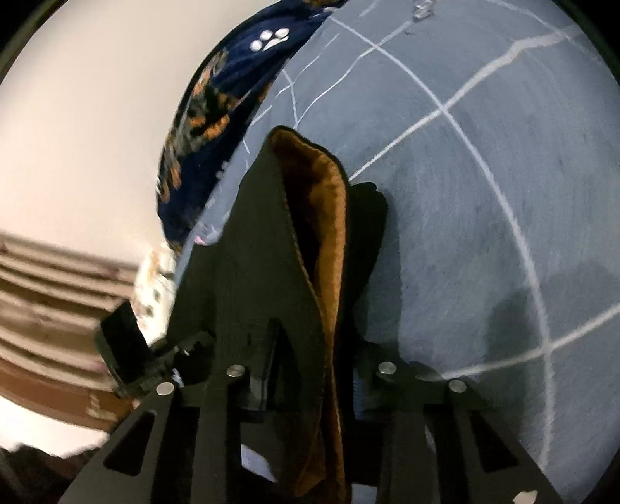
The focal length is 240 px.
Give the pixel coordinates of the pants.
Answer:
(248, 248)

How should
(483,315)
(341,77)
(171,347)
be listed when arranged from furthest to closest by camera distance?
1. (171,347)
2. (341,77)
3. (483,315)

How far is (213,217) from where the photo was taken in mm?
453

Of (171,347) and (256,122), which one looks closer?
(171,347)

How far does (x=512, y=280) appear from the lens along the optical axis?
0.07 m

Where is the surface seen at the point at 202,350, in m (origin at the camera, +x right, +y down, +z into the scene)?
(-0.120, 0.099, 0.241)

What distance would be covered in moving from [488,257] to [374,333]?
71 mm

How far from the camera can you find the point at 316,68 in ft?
0.77

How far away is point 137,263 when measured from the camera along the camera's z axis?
3.684 ft

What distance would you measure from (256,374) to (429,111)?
0.16 metres

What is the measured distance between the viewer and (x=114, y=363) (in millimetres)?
195

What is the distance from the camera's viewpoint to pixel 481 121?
82mm

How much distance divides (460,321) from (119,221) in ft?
3.83

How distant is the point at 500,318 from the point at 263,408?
3.69 inches

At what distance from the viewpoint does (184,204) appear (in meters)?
0.53

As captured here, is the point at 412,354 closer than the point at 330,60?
Yes

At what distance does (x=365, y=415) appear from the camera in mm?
58

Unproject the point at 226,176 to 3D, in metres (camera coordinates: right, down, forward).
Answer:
(-0.164, -0.173, 0.437)
